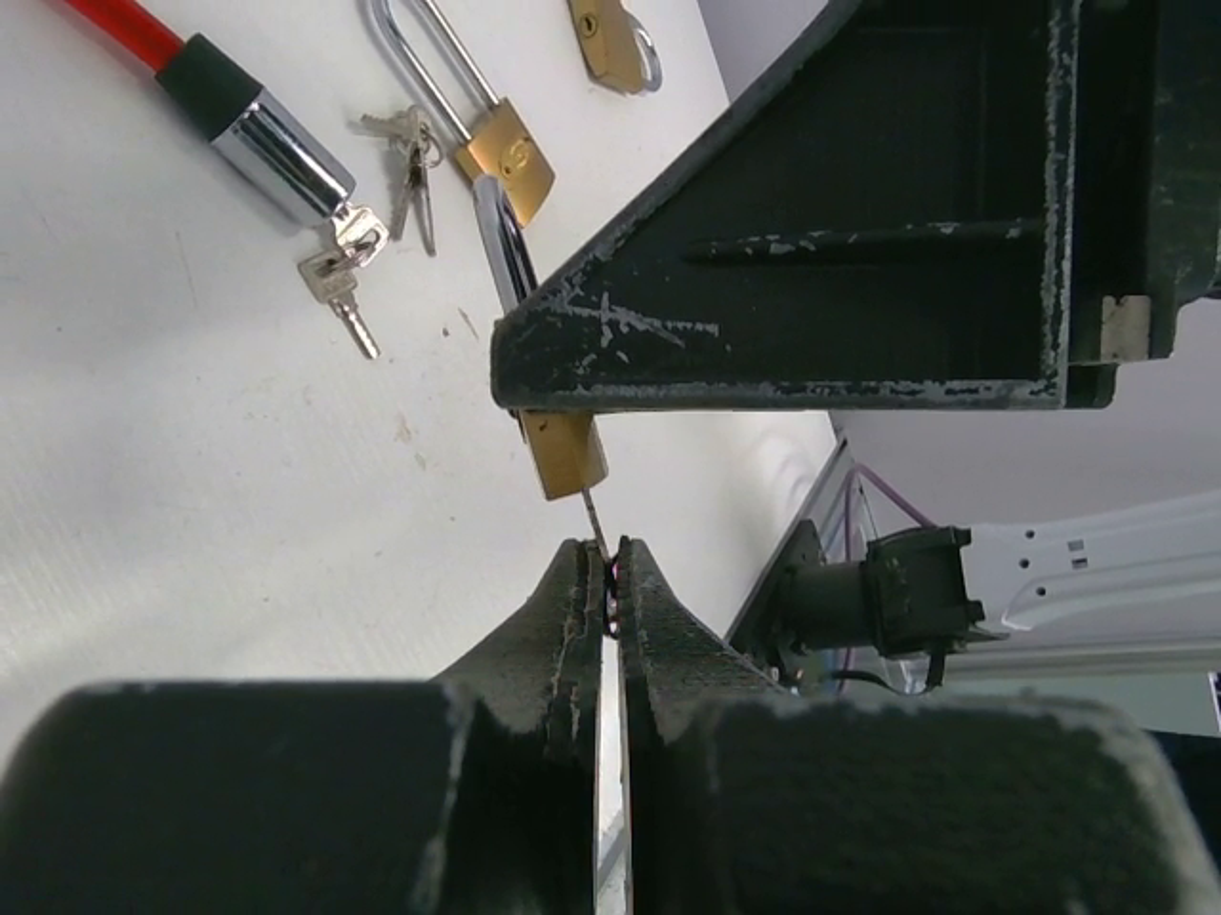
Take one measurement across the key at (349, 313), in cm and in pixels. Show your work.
Real size ≈ 4.1 cm
Edges: (319, 253), (372, 359)
Size in the image = √((372 − 319)² + (359 − 253)²) = 119 px
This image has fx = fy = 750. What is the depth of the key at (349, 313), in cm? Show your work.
Distance = focal length × real size / size in the image = 750 × 4.1 / 119 = 25.8 cm
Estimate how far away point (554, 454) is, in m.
0.12
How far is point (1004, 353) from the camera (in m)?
0.10
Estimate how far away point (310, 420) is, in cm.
25.1
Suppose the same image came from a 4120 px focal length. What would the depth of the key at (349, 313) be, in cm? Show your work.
Distance = focal length × real size / size in the image = 4120 × 4.1 / 119 = 141.9 cm
